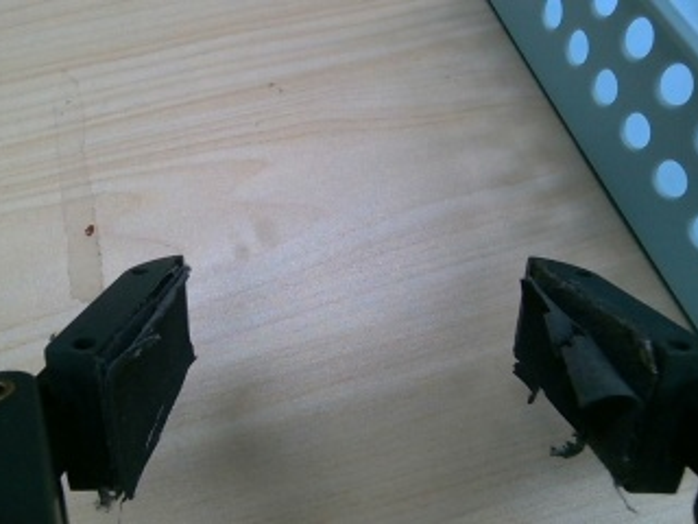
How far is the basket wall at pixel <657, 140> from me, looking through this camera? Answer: approx. 12cm
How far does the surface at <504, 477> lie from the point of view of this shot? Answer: approx. 11cm
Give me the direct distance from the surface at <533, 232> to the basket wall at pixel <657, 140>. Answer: approx. 4cm
